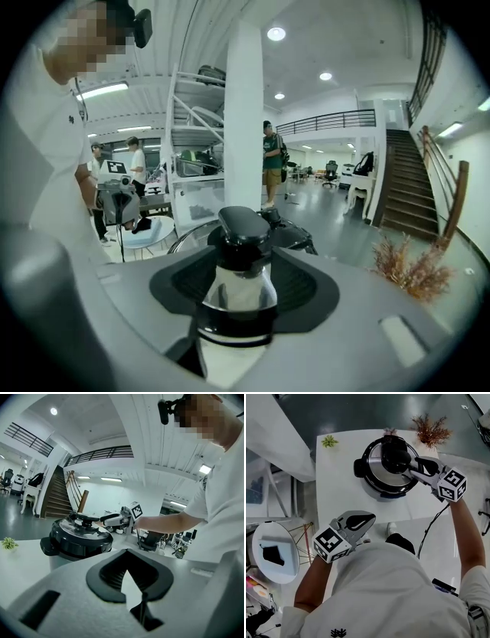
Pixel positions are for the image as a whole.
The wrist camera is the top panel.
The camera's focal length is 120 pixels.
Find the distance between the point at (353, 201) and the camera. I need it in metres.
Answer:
1.826 metres
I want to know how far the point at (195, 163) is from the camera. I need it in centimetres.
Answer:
93.3 centimetres
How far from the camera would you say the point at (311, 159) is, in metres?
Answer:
6.746 metres
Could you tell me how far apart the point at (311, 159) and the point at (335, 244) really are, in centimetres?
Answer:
706.5 centimetres
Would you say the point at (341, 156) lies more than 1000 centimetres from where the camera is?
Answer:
no
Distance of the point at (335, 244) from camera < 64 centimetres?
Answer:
no
